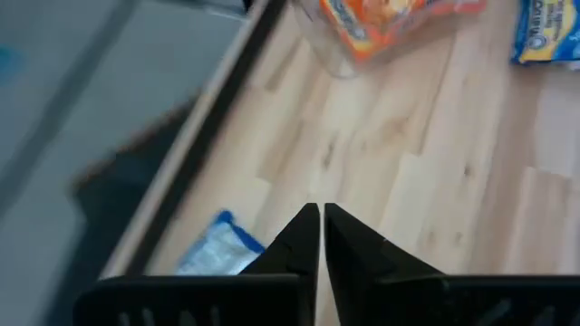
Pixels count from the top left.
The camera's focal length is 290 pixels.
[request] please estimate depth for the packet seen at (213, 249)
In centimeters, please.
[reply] About 32.4 centimetres.
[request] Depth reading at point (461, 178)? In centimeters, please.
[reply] Roughly 32.4 centimetres.
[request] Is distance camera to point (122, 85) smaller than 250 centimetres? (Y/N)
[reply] Y
